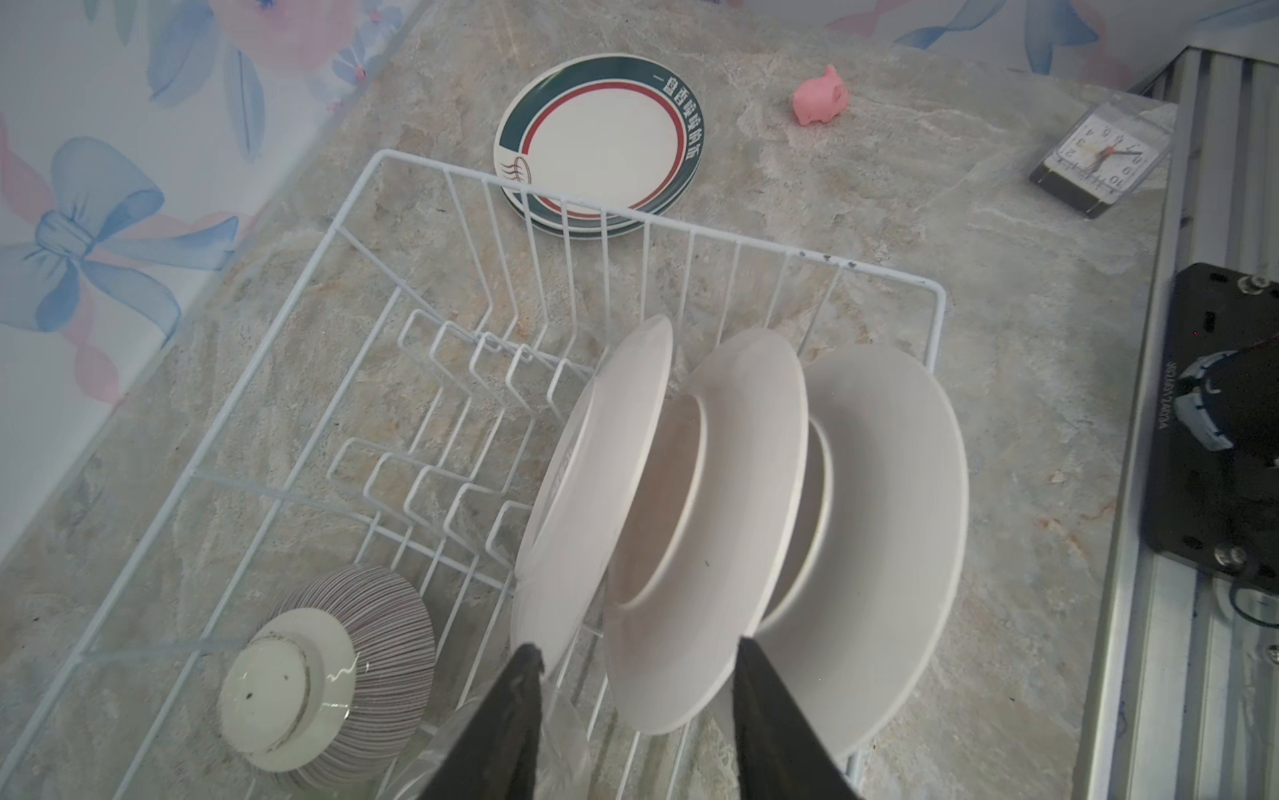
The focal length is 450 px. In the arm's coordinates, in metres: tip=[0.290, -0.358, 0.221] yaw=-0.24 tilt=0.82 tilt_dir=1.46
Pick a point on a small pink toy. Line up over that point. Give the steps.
Small pink toy: pixel (819, 101)
Going straight down, the gripper lands at: (654, 633)
Gap right in the image ≈ 0.142 m
Gap up in the image ≈ 0.370 m
Image right, in the arm's axes = (cos(yaw), sin(yaw)) = (cos(-0.24), sin(-0.24)) = (0.971, -0.238)
Image up, in the arm's axes = (-sin(yaw), cos(yaw)) = (0.238, 0.971)
Move = gap right · image right + gap up · image up = 0.142 · (0.971, -0.238) + 0.370 · (0.238, 0.971) = (0.226, 0.325) m
New position = tip + move = (0.290, -0.358) + (0.226, 0.325) = (0.516, -0.033) m
Distance to move = √(0.226² + 0.325²) = 0.396 m
Lined up to begin with (within 0.02 m)? 0.396 ≥ 0.02, so no
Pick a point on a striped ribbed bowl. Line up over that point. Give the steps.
Striped ribbed bowl: pixel (362, 601)
Going straight down, the gripper lands at: (654, 633)
Gap right in the image ≈ -0.168 m
Gap up in the image ≈ 0.009 m
Image right, in the arm's axes = (cos(yaw), sin(yaw)) = (cos(-0.24), sin(-0.24)) = (0.971, -0.238)
Image up, in the arm's axes = (-sin(yaw), cos(yaw)) = (0.238, 0.971)
Move = gap right · image right + gap up · image up = -0.168 · (0.971, -0.238) + 0.009 · (0.238, 0.971) = (-0.161, 0.049) m
New position = tip + move = (0.290, -0.358) + (-0.161, 0.049) = (0.129, -0.309) m
Distance to move = √((-0.161)² + 0.049²) = 0.168 m
Lined up to begin with (within 0.02 m)? 0.168 ≥ 0.02, so no
